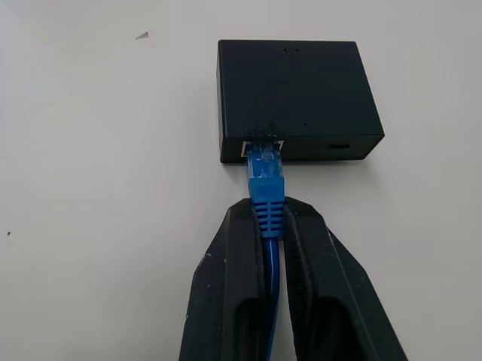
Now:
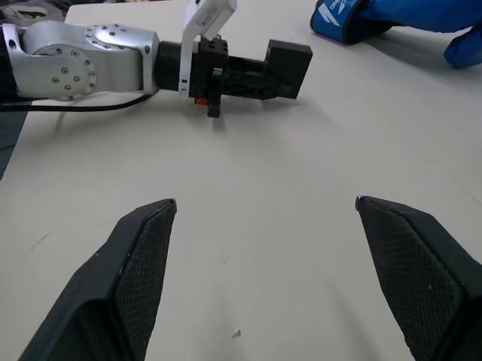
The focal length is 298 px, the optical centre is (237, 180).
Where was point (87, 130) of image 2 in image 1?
out of view
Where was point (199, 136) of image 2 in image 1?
out of view
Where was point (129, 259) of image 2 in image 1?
on the gripper
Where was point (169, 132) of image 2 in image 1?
out of view
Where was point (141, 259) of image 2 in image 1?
on the gripper
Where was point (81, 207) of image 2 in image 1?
out of view
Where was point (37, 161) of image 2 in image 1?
out of view
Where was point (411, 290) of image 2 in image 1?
on the gripper
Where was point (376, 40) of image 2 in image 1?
out of view
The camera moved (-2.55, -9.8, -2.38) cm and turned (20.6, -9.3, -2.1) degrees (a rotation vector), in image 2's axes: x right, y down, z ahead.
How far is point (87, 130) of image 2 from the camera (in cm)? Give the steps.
Match in image 1: out of view, so can't triangulate
Estimated depth ≈ 30.0 cm
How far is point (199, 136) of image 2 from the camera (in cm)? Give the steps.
Match in image 1: out of view, so can't triangulate
Estimated depth ≈ 29.8 cm
